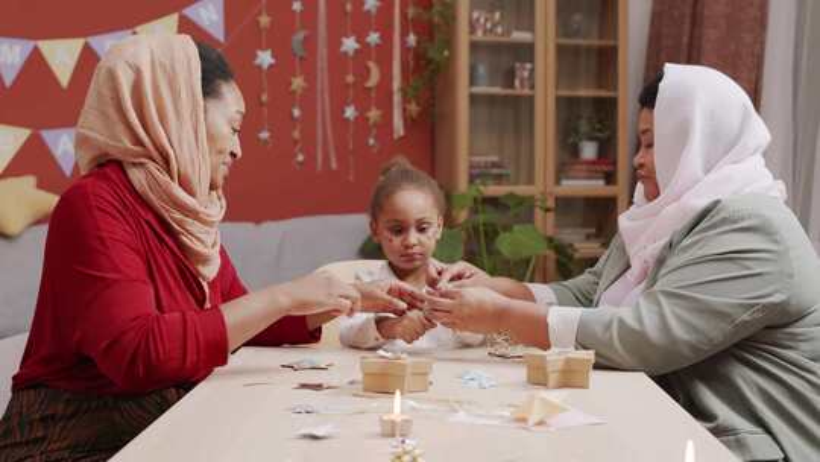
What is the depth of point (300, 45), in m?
4.926
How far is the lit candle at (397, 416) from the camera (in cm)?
130.8
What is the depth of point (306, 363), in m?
1.868
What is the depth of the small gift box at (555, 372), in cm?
166.2
